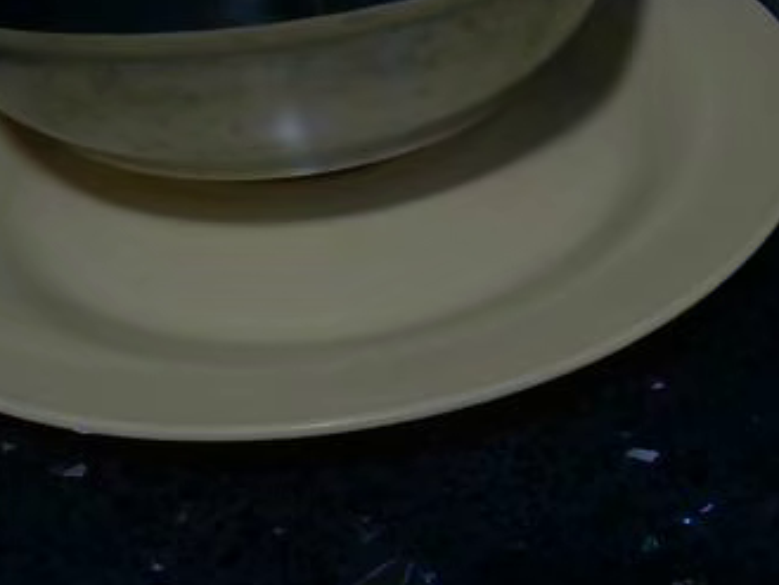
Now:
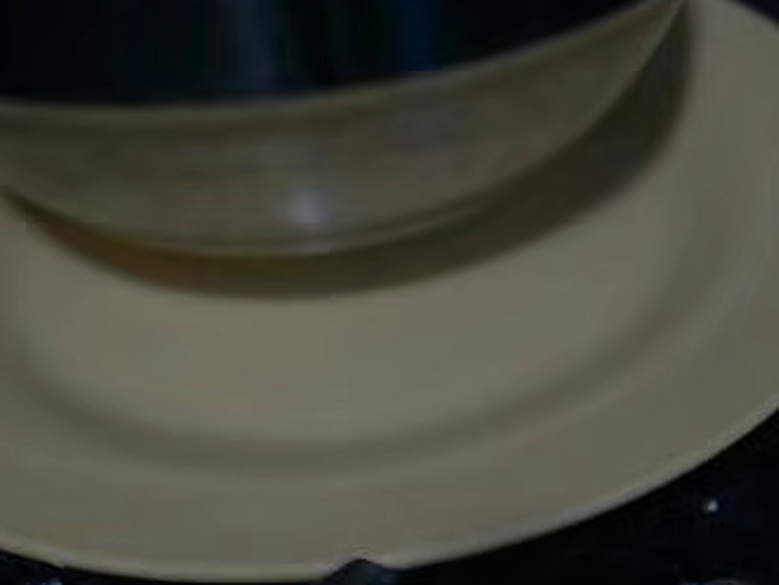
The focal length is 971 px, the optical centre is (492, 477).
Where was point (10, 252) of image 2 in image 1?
[21, 192]
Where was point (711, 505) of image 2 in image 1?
[659, 384]
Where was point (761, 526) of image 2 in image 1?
[699, 398]
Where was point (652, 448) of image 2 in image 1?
[599, 329]
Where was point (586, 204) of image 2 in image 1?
[544, 138]
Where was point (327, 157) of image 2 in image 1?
[307, 81]
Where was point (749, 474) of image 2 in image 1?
[689, 357]
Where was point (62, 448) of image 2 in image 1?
[77, 350]
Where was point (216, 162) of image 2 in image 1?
[208, 87]
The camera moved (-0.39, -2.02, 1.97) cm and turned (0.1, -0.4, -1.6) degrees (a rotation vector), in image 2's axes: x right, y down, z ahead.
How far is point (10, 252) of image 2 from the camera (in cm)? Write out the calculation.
Match in image 1: (21, 192)
Lens distortion: small
With the camera's turn undone = (21, 192) rotated by (-0.1, 0.4, 1.6) degrees = (38, 182)
Shift in y = 182 - 252 = -70 px
Pixels from centre = 182 - 477 = -295 px
Depth = (focal length * move down - pixels from centre * move ahead) / shift = (971 * (-2.02) - (-295) * 1.97) / (-70) = (-1961.42 - (-581.15)) / (-70) = -1380.27 / (-70) = 19.7 cm
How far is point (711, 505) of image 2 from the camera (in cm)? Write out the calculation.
Match in image 1: (659, 384)
Lens distortion: small
With the camera's turn undone = (659, 384) rotated by (-0.1, 0.4, 1.6) degrees = (668, 390)
Shift in y = 390 - 505 = -115 px
Pixels from centre = 390 - 477 = -87 px
Depth = (focal length * move down - pixels from centre * move ahead) / shift = (971 * (-2.02) - (-87) * 1.97) / (-115) = (-1961.42 - (-171.39)) / (-115) = -1790.03 / (-115) = 15.6 cm
